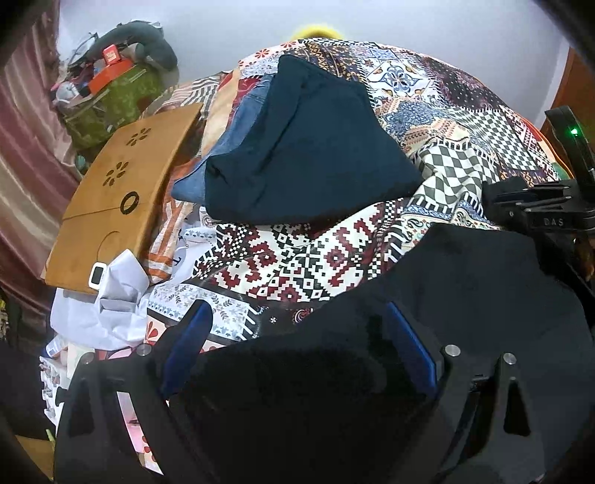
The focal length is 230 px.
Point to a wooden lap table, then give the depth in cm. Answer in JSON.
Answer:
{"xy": [122, 193], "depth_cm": 33.6}

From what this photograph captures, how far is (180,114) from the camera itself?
46.9 centimetres

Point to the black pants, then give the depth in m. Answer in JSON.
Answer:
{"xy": [465, 298], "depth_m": 0.114}

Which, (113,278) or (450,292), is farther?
(113,278)

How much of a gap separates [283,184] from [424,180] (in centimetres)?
15.7

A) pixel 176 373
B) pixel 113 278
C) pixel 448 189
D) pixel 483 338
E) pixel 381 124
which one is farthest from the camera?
pixel 381 124

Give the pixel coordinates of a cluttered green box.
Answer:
(111,96)

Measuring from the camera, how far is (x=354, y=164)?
0.263 m

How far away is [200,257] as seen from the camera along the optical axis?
0.241 metres

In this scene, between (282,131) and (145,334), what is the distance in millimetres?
295

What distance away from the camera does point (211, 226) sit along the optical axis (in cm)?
25.1

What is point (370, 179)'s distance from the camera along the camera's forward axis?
244 mm

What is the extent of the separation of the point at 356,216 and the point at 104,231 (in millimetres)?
408

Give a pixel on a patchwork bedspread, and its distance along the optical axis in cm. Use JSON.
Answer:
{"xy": [297, 260], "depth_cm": 21.3}

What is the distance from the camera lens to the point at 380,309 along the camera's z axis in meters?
0.131

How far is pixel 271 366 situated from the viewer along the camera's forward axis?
127 millimetres

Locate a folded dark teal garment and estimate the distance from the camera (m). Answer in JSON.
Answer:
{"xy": [308, 149], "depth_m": 0.277}

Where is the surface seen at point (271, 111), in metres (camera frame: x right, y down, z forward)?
(-0.040, -0.188, 0.298)

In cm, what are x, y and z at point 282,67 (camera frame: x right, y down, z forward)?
(-2.7, -29.8, 31.2)

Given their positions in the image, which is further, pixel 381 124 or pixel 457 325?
pixel 381 124

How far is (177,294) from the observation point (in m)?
0.198

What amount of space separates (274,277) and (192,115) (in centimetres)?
48.0
